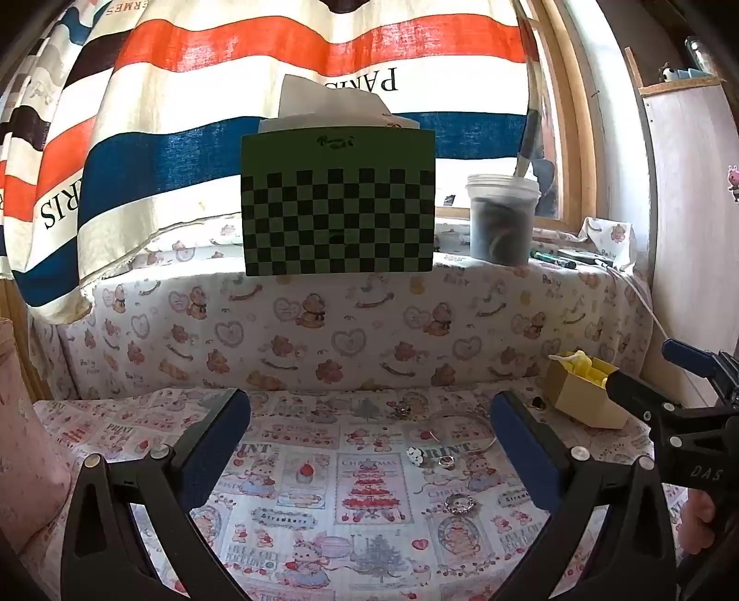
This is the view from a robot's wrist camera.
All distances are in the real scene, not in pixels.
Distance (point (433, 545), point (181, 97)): 0.442 m
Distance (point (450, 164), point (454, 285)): 0.165 m
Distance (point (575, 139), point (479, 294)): 0.433 m
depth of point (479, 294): 0.284 m
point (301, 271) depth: 0.245 m
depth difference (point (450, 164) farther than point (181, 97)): 0.132 m
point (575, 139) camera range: 0.366 m
